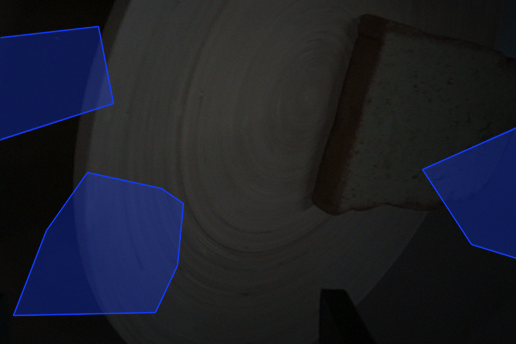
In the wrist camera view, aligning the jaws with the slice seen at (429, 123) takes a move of 15.0 cm right and 3.5 cm up.
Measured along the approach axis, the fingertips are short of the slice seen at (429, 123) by 16.3 cm.
